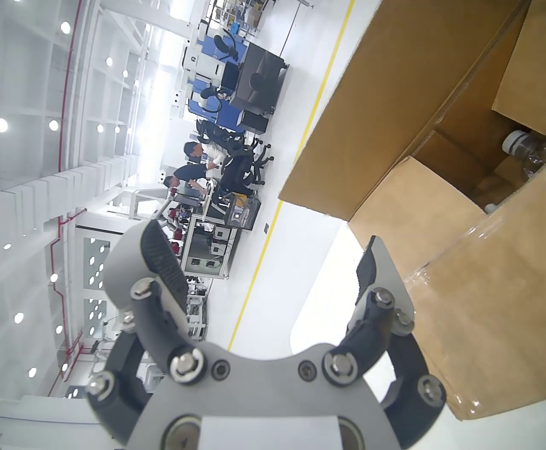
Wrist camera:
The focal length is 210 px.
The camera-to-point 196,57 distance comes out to 2.95 m.
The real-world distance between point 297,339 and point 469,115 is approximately 0.64 m.
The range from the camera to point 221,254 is 3.76 m.
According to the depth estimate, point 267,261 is 2.40 m from the camera.
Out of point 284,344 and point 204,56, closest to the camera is point 284,344.
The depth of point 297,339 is 0.62 m.
